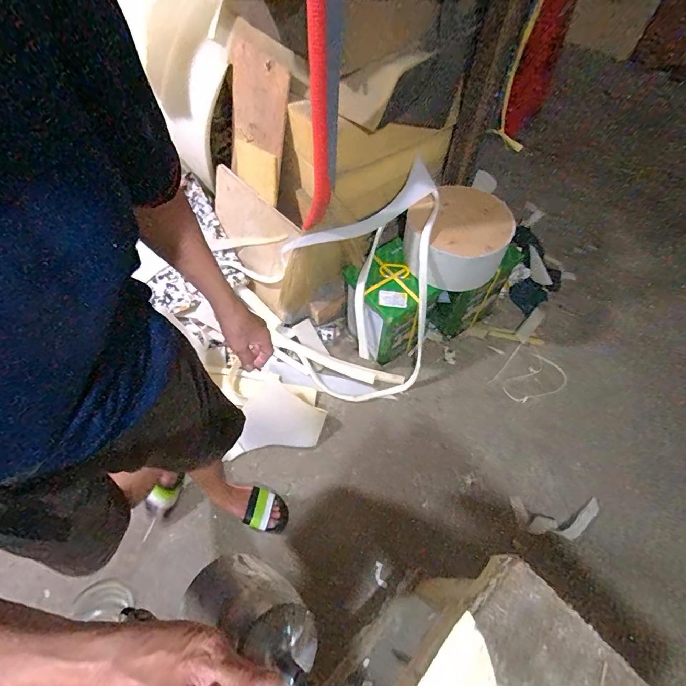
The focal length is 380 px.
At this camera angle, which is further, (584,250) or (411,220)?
(584,250)

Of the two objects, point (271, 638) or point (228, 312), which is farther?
point (228, 312)

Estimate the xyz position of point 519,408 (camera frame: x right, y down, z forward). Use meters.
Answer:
(0.641, 0.237, 1.367)

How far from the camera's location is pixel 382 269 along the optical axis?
1213mm

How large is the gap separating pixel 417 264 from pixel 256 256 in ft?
1.765

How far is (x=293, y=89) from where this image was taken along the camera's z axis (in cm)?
93.8

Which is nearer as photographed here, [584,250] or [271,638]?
[271,638]

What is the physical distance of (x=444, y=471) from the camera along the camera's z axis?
4.027ft

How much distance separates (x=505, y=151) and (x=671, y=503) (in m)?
1.233

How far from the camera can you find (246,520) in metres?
1.059

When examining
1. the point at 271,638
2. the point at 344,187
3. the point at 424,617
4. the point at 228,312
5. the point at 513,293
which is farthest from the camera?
the point at 513,293

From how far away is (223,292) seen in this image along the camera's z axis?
526 millimetres

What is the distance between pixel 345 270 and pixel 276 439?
0.599 m

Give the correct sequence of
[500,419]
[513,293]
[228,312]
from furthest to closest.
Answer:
[513,293] → [500,419] → [228,312]

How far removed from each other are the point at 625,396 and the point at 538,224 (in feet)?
2.858

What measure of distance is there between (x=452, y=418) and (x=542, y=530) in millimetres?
417

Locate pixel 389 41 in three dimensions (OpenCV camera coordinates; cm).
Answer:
(10.1, -65.6, 81.7)

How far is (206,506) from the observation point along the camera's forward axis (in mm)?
1154

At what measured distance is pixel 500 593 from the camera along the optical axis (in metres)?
0.450

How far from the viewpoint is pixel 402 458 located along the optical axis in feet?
4.080

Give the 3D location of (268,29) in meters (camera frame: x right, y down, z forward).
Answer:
(-0.194, -0.817, 0.980)

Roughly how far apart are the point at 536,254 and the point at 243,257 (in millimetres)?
1205

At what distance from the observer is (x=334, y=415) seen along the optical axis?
1310 mm
